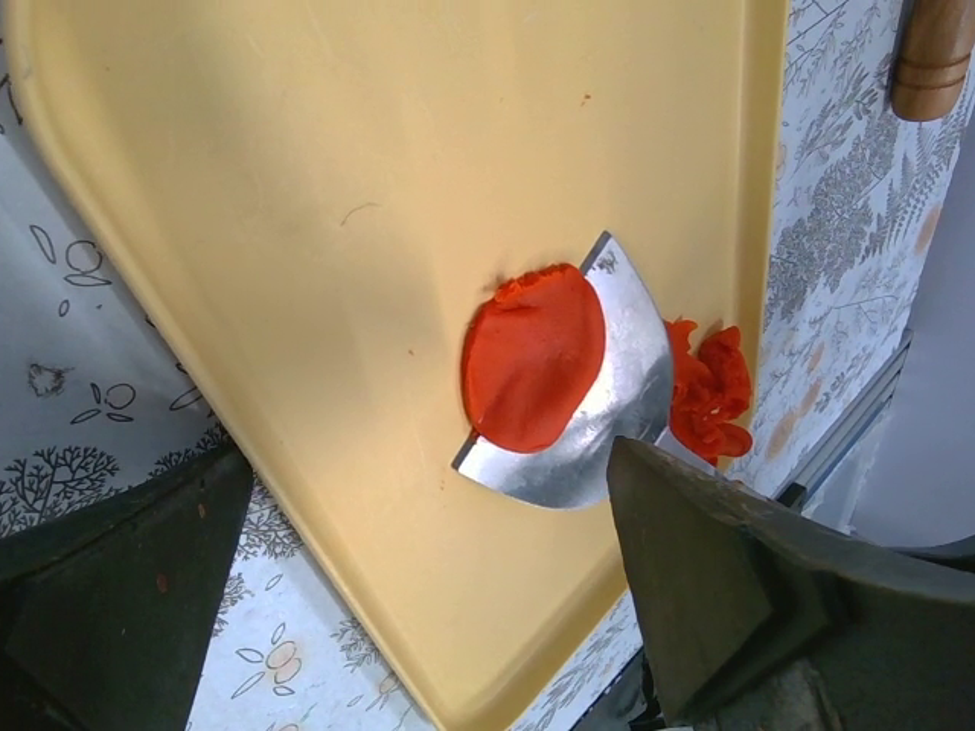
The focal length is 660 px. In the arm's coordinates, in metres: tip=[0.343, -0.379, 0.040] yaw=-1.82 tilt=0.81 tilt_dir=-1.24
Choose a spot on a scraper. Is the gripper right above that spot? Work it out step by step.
Scraper: pixel (552, 478)
Spot straight below the gripper: (354, 410)
Error right in the image ≈ 0.075 m
Error up in the image ≈ -0.053 m
Image right, in the arm's axes = (cos(yaw), sin(yaw)) = (cos(-1.82), sin(-1.82)) = (-0.247, -0.969)
Image up, in the arm's axes = (-sin(yaw), cos(yaw)) = (0.969, -0.247)
Move = error right × image right + error up × image up = 0.075 × (-0.247, -0.969) + (-0.053) × (0.969, -0.247) = (-0.070, -0.060) m
New position = tip + move = (0.343, -0.379) + (-0.070, -0.060) = (0.273, -0.439) m
Length of the move = √((-0.070)² + (-0.060)²) = 0.092 m
Lined up (within 0.02 m)? 0.092 ≥ 0.02, so no
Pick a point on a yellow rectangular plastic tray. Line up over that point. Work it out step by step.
Yellow rectangular plastic tray: pixel (328, 159)
Spot straight below the gripper: (354, 410)
Error right in the image ≈ -0.003 m
Error up in the image ≈ 0.062 m
Image right, in the arm's axes = (cos(yaw), sin(yaw)) = (cos(-1.82), sin(-1.82)) = (-0.247, -0.969)
Image up, in the arm's axes = (-sin(yaw), cos(yaw)) = (0.969, -0.247)
Move = error right × image right + error up × image up = -0.003 × (-0.247, -0.969) + 0.062 × (0.969, -0.247) = (0.061, -0.012) m
New position = tip + move = (0.343, -0.379) + (0.061, -0.012) = (0.404, -0.391) m
Length of the move = √(0.061² + (-0.012)²) = 0.062 m
Lined up before moving (within 0.02 m)? 0.062 ≥ 0.02, so no
